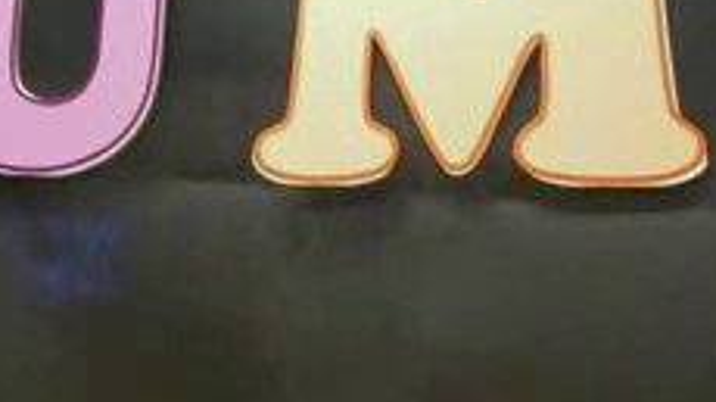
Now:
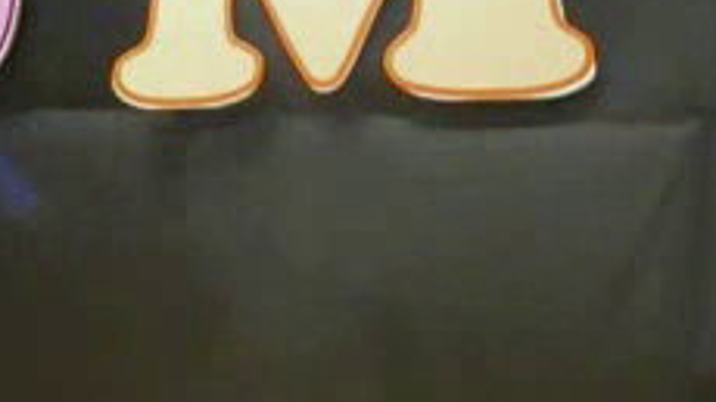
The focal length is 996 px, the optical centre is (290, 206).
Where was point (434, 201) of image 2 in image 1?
[555, 279]
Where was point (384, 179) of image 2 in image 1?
[509, 258]
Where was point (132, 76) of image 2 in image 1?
[271, 152]
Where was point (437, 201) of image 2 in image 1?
[557, 279]
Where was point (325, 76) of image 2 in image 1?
[458, 160]
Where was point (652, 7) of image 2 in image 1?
out of view
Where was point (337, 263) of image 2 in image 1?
[462, 334]
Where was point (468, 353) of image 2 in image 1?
out of view
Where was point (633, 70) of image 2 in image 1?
out of view
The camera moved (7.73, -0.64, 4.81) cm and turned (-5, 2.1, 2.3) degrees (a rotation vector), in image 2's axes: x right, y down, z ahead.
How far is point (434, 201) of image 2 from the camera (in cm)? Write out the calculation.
In image 1: (555, 279)
Lens distortion: too large to triangulate
Depth by eye: about 73.3 cm
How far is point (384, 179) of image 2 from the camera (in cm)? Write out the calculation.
In image 1: (509, 258)
Lens distortion: too large to triangulate
Depth by eye: about 74.7 cm
